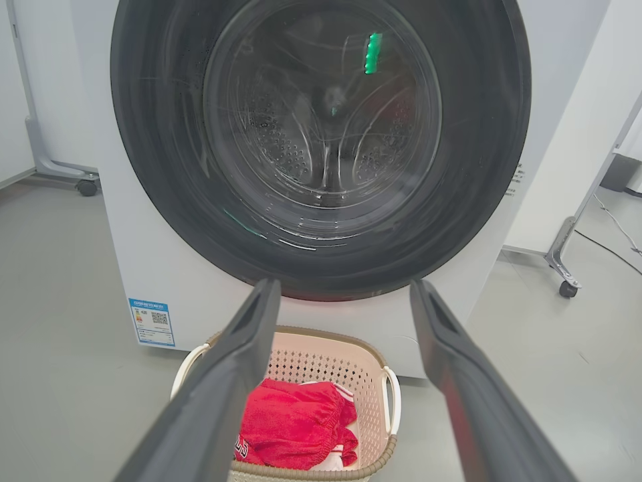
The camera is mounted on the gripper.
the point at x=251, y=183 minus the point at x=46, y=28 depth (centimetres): -39.0
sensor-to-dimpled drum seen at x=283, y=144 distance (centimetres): 47.4
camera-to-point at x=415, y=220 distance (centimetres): 43.1
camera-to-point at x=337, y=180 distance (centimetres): 47.5
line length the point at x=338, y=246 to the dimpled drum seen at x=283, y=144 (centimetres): 16.3
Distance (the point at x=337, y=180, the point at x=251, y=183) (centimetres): 11.9
